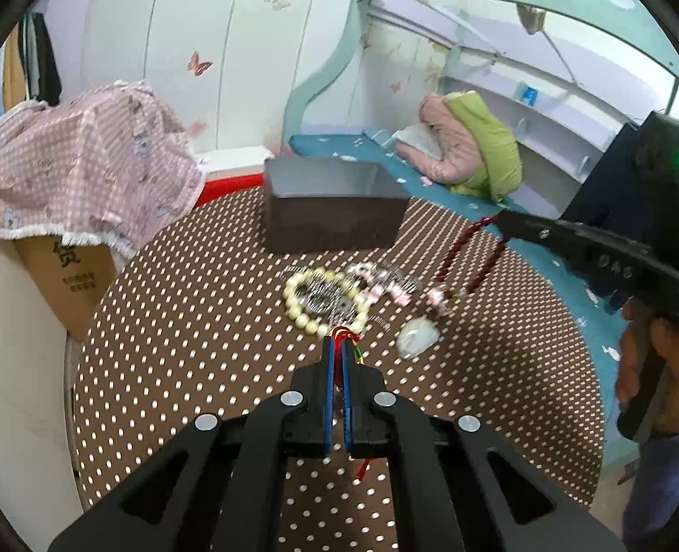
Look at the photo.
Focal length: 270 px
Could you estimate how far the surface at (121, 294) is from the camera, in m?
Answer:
0.193
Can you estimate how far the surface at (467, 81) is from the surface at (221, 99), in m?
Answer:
1.600
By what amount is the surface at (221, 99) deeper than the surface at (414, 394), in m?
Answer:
0.895
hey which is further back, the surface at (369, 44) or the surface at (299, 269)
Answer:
surface at (369, 44)
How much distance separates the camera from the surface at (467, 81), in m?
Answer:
1.390
